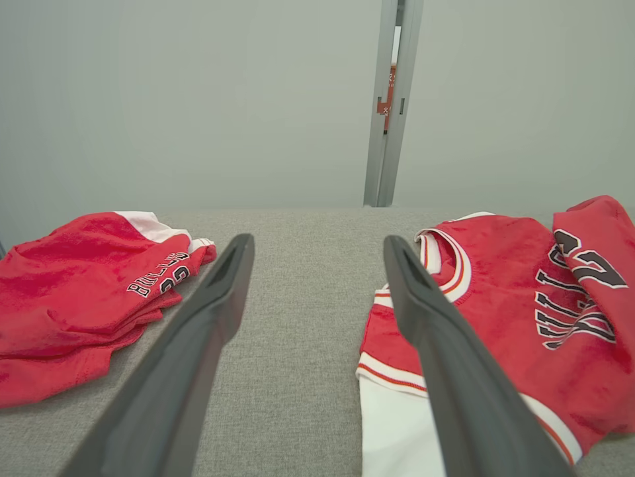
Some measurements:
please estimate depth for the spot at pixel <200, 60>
about 63.8 centimetres
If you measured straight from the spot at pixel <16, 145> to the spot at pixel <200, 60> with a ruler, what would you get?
about 47.6 centimetres
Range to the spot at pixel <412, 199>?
about 83.4 centimetres
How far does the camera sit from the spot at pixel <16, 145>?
about 68.0 centimetres
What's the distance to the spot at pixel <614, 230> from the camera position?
about 33.6 centimetres
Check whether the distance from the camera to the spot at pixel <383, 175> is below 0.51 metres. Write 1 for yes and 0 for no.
0
